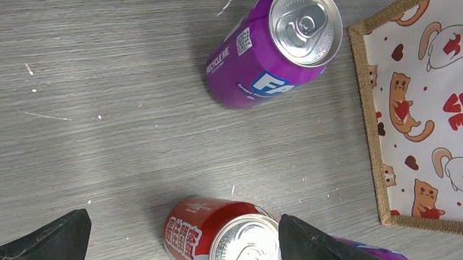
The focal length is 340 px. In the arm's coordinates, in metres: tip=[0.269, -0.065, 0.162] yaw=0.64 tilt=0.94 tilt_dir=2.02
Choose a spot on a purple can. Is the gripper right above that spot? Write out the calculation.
Purple can: pixel (284, 43)
Where the gripper would land: (140, 204)
Gap right in the image ~ 0.075 m
Gap up in the image ~ 0.106 m
Image right, in the arm's axes = (cos(yaw), sin(yaw)) = (cos(0.64), sin(0.64)) = (0.802, 0.597)
Image up, in the arm's axes = (-sin(yaw), cos(yaw)) = (-0.597, 0.802)
Move = gap right * image right + gap up * image up = 0.075 * (0.802, 0.597) + 0.106 * (-0.597, 0.802) = (-0.003, 0.130) m
Target = tip + move = (0.269, -0.065) + (-0.003, 0.130) = (0.266, 0.065) m
Length of the move = sqrt((-0.003)**2 + 0.130**2) = 0.130 m
Lined up (within 0.02 m)? 0.130 >= 0.02, so no
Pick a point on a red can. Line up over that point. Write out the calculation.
Red can: pixel (225, 240)
Where the gripper would land: (140, 204)
Gap right in the image ~ 0.035 m
Gap up in the image ~ -0.016 m
Image right, in the arm's axes = (cos(yaw), sin(yaw)) = (cos(0.64), sin(0.64)) = (0.802, 0.597)
Image up, in the arm's axes = (-sin(yaw), cos(yaw)) = (-0.597, 0.802)
Move = gap right * image right + gap up * image up = 0.035 * (0.802, 0.597) + (-0.016) * (-0.597, 0.802) = (0.038, 0.008) m
Target = tip + move = (0.269, -0.065) + (0.038, 0.008) = (0.307, -0.057) m
Length of the move = sqrt(0.038**2 + 0.008**2) = 0.039 m
Lined up already (within 0.02 m)? 0.039 >= 0.02, so no
